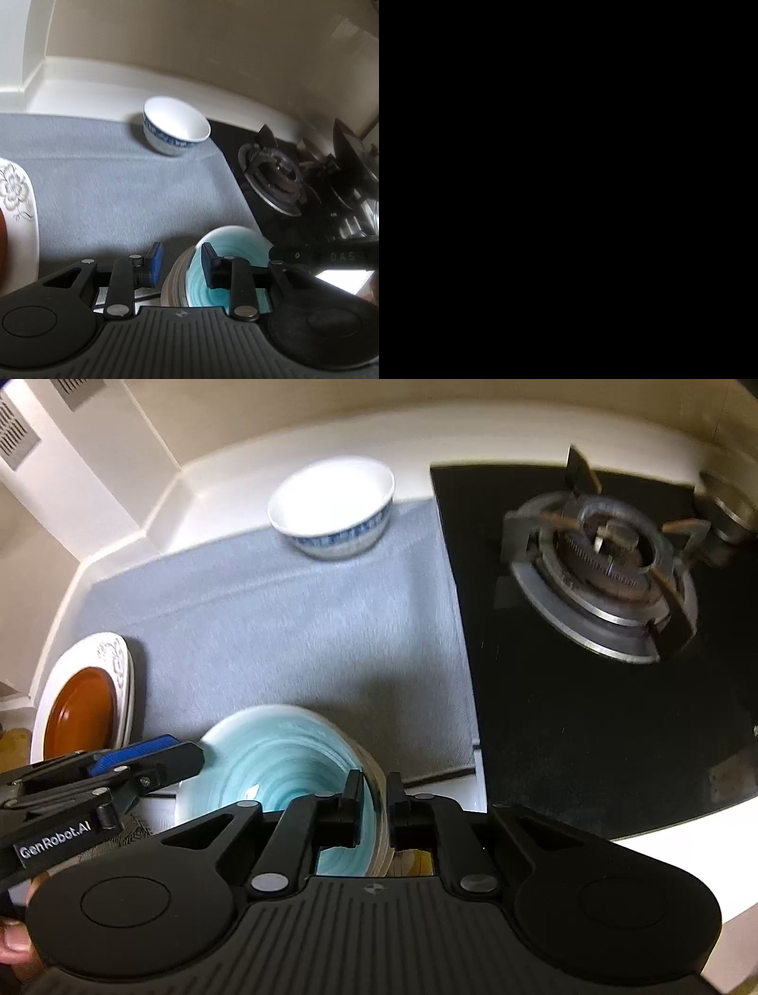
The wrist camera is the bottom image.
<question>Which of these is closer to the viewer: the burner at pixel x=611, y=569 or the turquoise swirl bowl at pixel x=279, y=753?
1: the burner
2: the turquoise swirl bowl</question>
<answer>2</answer>
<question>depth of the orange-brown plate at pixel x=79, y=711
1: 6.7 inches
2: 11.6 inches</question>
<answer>2</answer>
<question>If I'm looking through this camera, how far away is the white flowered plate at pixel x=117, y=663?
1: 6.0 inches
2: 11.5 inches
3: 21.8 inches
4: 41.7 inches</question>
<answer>2</answer>
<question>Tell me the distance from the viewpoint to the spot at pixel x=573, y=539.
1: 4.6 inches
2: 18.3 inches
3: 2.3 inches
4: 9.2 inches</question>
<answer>4</answer>
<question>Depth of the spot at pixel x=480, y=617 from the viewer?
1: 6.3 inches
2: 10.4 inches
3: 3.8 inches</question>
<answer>2</answer>
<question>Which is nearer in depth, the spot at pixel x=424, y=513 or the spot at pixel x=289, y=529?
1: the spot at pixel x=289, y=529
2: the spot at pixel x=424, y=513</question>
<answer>1</answer>
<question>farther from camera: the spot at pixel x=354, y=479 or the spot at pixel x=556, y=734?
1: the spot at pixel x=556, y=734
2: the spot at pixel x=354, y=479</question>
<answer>2</answer>
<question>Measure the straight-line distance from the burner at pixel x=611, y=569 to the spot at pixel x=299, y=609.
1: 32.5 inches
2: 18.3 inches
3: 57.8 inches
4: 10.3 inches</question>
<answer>4</answer>
